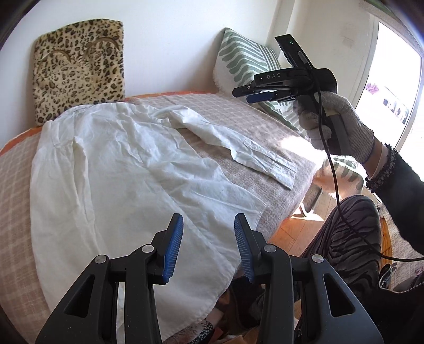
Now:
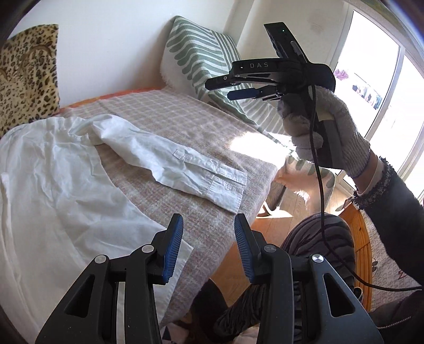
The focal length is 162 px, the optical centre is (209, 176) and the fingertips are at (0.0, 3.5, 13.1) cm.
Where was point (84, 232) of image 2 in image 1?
[181, 185]
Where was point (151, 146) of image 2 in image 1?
[226, 134]
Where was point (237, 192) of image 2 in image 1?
[291, 175]
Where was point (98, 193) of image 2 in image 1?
[189, 160]
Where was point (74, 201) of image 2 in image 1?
[169, 162]
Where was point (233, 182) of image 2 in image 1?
[287, 169]
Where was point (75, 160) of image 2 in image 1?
[158, 136]
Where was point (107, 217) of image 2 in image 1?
[199, 177]
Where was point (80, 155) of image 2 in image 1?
[163, 134]
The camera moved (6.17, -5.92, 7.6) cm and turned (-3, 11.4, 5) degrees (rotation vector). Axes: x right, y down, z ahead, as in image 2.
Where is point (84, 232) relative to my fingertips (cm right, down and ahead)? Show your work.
Same point in image 1: (181, 185)
Lens distortion: too large to triangulate
Depth ≈ 13.9 cm
Right of the camera ≈ -14.5 cm
Down from the camera ≈ 6.5 cm
From the fingertips = (right, down, depth) - fingertips = (-14.5, 6.5, 13.9) - (0.0, 3.5, 13.1) = (-14.5, 3.0, 0.8) cm
Would the fingertips close on that exact spot? no
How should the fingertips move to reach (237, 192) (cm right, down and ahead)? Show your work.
Same point in image 1: (291, 175)
Lens distortion: small
Without the rotation = (291, 175) rotated by (3, -11.4, -5) degrees = (253, 162)
Parallax in y = 162 - 192 = -30 px
Pixels from centre = 162 - 176 = -14 px
Depth = (focal length · move down - pixels from centre · move ahead) / parallax = (162 · (-5.92) - (-14) · 7.6) / (-30) = (-959.04 - (-106.4)) / (-30) = -852.64 / (-30) = 28.4 cm
Right of the camera ≈ 5.1 cm
Down from the camera ≈ 2.7 cm
From the fingertips = (right, down, depth) - fingertips = (5.1, 2.7, 28.4) - (0.0, 3.5, 13.1) = (5.1, -0.8, 15.3) cm
Would the fingertips close on that exact spot? no
